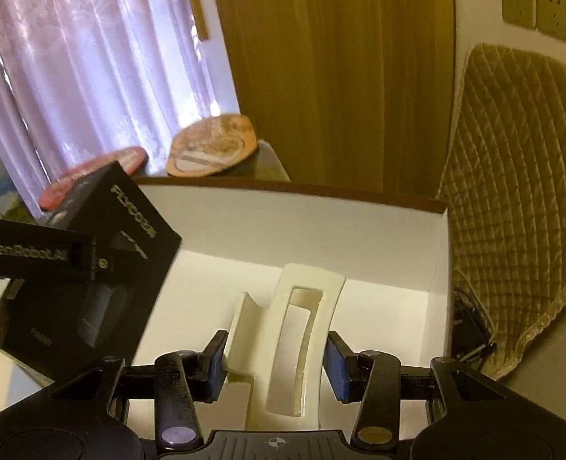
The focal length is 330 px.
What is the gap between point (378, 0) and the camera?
51.9 centimetres

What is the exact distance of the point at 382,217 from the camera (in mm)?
280

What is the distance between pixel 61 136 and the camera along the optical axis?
1188mm

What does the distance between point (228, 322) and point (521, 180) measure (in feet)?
1.793

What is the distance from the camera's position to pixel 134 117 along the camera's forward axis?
124.2cm

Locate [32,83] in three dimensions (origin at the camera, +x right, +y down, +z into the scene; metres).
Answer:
(-1.023, -0.636, 1.000)

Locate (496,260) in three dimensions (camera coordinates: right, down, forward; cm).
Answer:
(44.1, 5.4, 58.7)

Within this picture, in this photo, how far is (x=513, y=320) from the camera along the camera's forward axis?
53.7 cm

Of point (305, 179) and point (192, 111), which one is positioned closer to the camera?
point (305, 179)

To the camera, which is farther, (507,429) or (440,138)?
(440,138)

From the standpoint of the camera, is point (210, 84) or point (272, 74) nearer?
point (272, 74)

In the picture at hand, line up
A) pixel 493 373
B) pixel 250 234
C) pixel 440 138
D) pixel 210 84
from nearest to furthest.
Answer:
pixel 250 234, pixel 493 373, pixel 440 138, pixel 210 84

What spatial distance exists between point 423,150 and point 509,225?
311 millimetres

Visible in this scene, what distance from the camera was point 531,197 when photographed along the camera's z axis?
1.550 feet

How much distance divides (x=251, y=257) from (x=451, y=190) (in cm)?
53.7

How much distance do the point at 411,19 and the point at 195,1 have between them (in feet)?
1.814

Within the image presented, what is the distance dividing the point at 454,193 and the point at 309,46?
44.3 cm

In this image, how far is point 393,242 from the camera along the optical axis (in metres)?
0.294

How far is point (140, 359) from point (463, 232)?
2.261ft

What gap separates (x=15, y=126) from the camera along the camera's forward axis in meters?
1.037

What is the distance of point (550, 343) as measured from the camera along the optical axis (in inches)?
21.11

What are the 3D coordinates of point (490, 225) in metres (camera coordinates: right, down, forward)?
(0.426, -0.018, 0.593)

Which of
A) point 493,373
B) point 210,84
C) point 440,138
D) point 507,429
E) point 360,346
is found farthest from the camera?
point 210,84
